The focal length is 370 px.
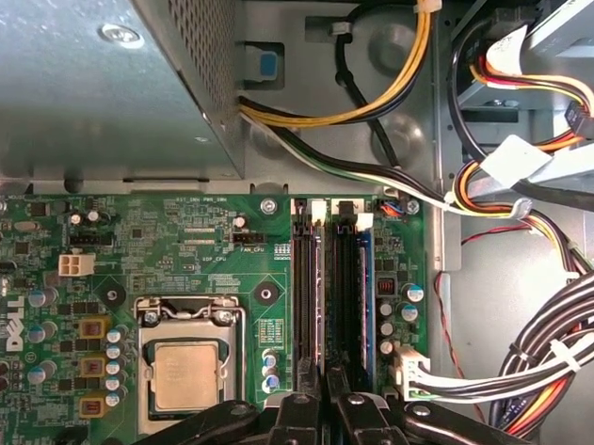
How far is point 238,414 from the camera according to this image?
0.09 meters

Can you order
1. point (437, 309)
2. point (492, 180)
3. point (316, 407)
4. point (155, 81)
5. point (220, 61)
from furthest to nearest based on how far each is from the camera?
point (437, 309), point (492, 180), point (220, 61), point (316, 407), point (155, 81)

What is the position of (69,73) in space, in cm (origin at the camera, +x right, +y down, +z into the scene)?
(-4.5, -2.9, 7.3)

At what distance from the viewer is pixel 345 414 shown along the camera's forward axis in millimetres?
94

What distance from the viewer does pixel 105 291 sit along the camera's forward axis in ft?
0.59

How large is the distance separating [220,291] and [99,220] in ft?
0.23

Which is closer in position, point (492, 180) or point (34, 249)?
point (492, 180)

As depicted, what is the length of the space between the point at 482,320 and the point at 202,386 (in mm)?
152

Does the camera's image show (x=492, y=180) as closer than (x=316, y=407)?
No

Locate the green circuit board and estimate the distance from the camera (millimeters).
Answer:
(185,241), 185 millimeters

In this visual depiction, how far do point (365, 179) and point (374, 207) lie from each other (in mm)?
15

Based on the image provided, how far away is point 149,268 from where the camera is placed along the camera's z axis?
0.18 metres

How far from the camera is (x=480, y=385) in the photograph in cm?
14.2

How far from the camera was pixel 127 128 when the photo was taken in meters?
0.11

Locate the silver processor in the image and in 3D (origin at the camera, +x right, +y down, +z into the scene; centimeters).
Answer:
[185, 373], at (-5.3, 7.2, 17.6)

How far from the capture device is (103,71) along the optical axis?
72 mm

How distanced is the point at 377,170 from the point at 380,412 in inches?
4.73

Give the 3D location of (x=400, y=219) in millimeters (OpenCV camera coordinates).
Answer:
(53, -1, 190)

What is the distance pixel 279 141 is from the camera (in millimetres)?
181
